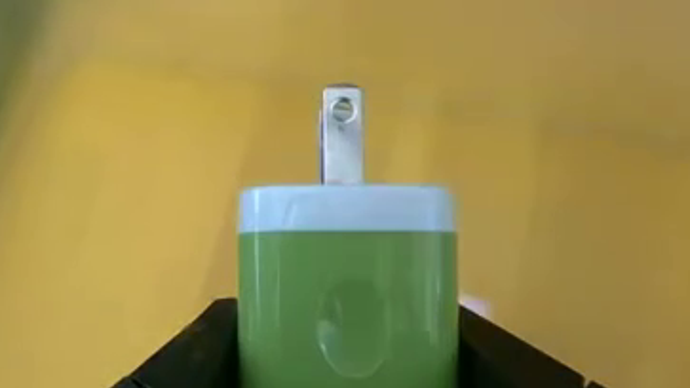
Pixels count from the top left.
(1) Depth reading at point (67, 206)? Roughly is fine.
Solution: Estimated at 199 millimetres.
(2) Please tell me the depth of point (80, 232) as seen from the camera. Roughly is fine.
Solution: 195 millimetres or so.
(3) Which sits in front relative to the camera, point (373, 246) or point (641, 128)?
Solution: The closer one is point (373, 246).
